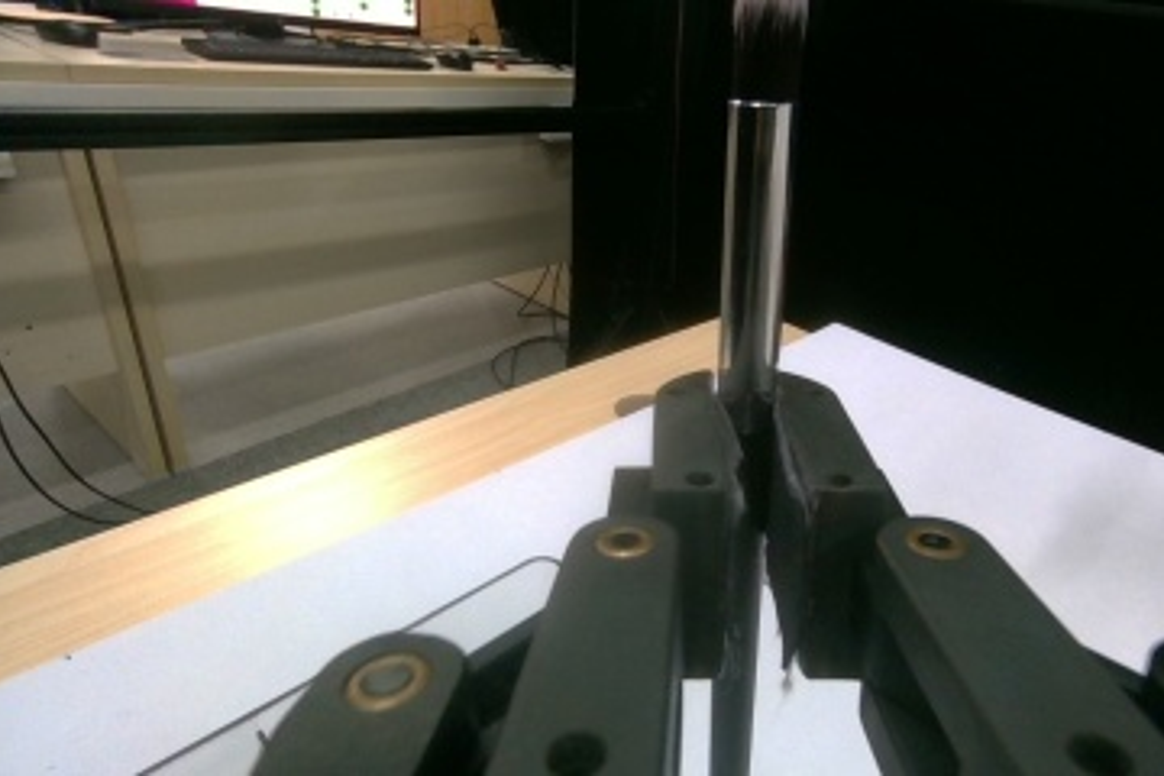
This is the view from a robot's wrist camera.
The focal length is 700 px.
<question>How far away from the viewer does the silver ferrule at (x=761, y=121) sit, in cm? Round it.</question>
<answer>That's 8 cm.</answer>
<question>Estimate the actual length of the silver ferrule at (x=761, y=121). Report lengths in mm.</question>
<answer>My estimate is 42 mm.</answer>
